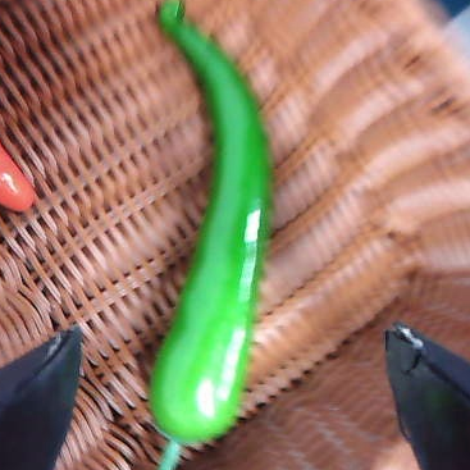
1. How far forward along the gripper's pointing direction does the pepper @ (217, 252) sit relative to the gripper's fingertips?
7.1 centimeters
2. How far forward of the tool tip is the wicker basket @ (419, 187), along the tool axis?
9.5 centimeters
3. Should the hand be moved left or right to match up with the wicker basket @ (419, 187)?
Right
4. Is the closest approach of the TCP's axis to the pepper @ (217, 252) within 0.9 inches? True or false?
True
